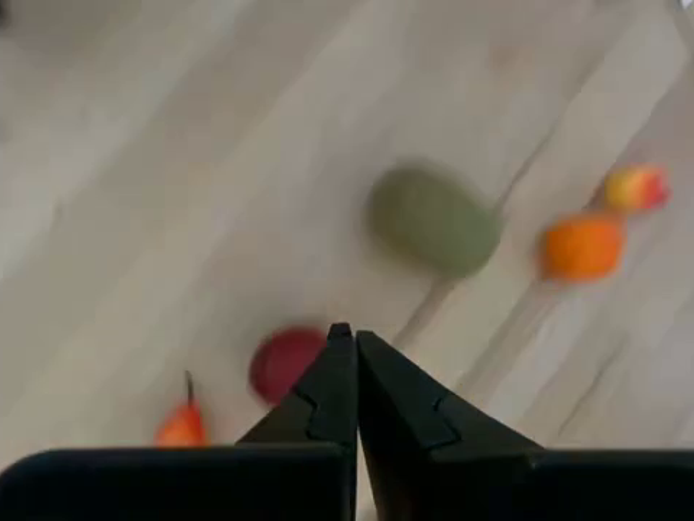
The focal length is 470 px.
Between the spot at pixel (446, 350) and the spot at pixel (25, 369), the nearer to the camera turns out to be the spot at pixel (25, 369).
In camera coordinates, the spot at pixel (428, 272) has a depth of 27.5 cm.
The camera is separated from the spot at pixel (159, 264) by 24.3 cm.
